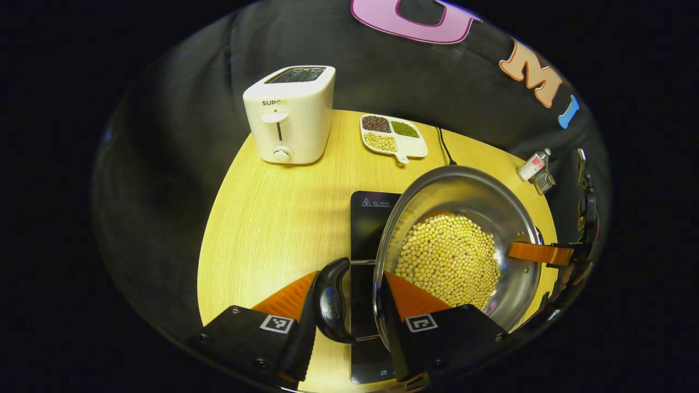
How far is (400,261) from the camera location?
0.551 ft

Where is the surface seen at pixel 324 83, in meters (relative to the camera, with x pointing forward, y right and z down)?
(0.175, -0.036, -0.172)

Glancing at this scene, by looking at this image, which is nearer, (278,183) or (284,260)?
(284,260)

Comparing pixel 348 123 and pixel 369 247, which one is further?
pixel 348 123

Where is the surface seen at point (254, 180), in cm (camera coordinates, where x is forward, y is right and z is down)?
(25.2, -15.8, -3.9)

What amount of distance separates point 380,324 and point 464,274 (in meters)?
0.148

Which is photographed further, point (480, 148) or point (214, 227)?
point (480, 148)

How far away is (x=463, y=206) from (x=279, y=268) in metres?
0.252

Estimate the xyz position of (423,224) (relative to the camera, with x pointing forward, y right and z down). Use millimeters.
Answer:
(189, 83, 30)

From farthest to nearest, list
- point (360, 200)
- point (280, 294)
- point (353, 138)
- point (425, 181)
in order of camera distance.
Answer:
point (353, 138), point (360, 200), point (425, 181), point (280, 294)

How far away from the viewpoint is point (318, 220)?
23.8cm

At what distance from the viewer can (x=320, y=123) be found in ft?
0.722

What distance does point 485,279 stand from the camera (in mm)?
163

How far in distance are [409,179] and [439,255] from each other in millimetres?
183

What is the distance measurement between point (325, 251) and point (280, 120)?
0.200 metres

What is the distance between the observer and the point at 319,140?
248 mm

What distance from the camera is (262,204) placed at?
0.767ft

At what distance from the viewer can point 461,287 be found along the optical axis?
0.157 meters

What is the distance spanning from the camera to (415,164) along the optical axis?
339mm

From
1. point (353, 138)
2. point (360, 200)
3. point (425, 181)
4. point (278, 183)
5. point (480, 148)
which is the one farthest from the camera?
point (480, 148)

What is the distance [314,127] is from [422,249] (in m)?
0.222

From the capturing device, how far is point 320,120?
0.215 m

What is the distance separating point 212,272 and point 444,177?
0.315 meters
